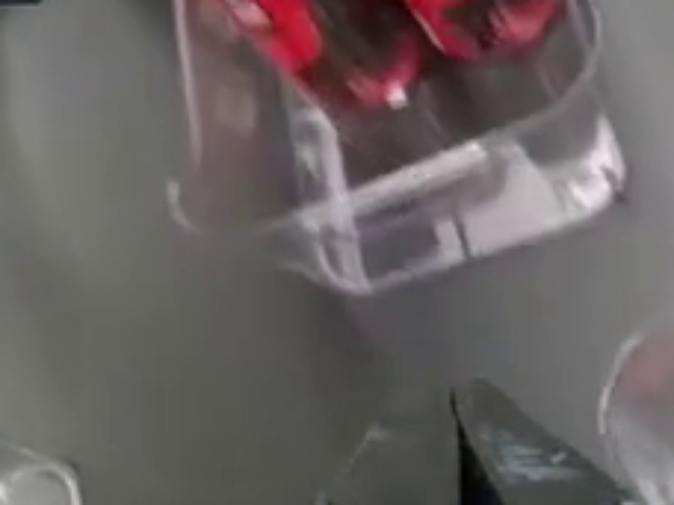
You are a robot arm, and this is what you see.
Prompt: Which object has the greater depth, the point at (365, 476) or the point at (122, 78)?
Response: The point at (122, 78)

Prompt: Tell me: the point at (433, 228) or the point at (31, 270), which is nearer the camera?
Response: The point at (433, 228)

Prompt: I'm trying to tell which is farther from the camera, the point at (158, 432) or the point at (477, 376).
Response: The point at (158, 432)

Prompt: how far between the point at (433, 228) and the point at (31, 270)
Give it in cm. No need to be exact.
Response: Approx. 24cm

